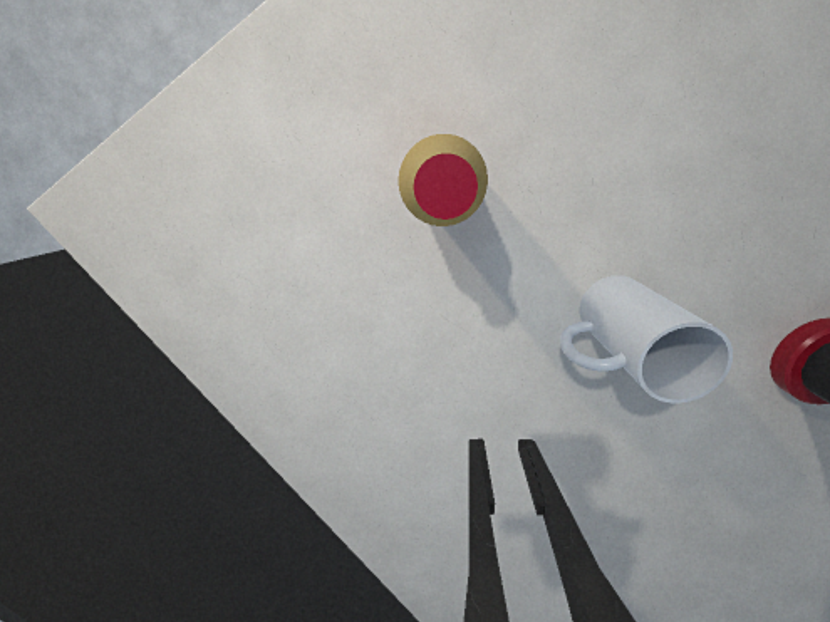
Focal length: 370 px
Query: For this frame, decide whether the end effector is aligned with the surface at <493, 222> to within 0.04 m.
Result: No.
Query: To center the gripper's aim on the bottle, which vertical direction in the camera picture?
Result: Up.
Query: Gripper needs to go left or right to reach the mug?
Result: Right.
Query: How far is the mug in front of your fingers, counting only the gripper's forward direction (m)?
Result: 0.141 m.
Query: Along the gripper's pointing direction, would the bottle lie beyond a 0.03 m advance?
Result: Yes.
